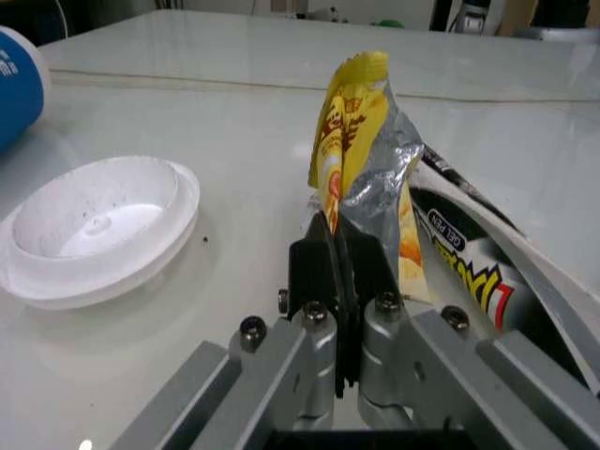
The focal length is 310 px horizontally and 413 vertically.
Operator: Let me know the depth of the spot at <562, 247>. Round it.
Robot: 17 centimeters
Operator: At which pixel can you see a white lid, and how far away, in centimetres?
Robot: <98, 226>, 18 centimeters
